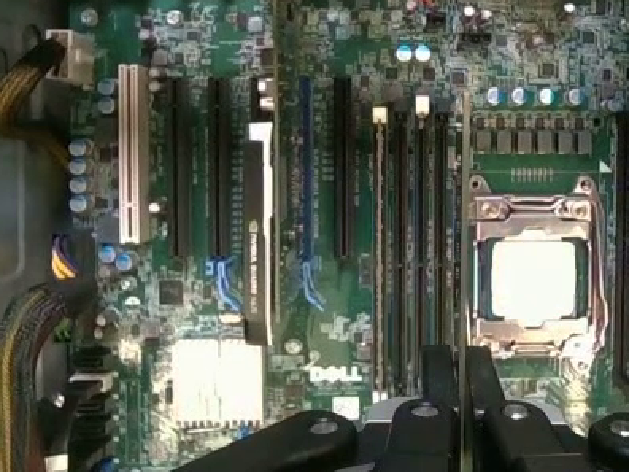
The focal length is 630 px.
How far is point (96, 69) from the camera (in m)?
0.308
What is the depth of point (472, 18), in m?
0.308
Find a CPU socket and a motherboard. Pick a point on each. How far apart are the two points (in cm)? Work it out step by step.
CPU socket: at (539, 247), depth ≈ 31.5 cm
Motherboard: at (323, 186), depth ≈ 31.5 cm
Difference in the image plane ≈ 11.3 cm
Depth difference = 31.5 - 31.5 = 0.0 cm
Straight-line distance = √(difference in the image plane² + depth difference²) = √(11.3² + 0.0²) = 11.3 cm
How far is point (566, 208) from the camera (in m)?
0.318
